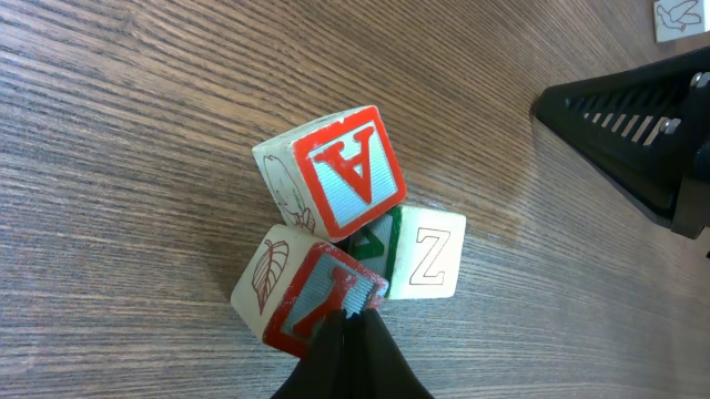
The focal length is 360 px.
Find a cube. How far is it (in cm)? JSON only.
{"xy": [328, 167], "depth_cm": 9.4}
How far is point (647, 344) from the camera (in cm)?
32.3
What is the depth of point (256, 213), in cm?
11.5
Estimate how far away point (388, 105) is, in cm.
14.1
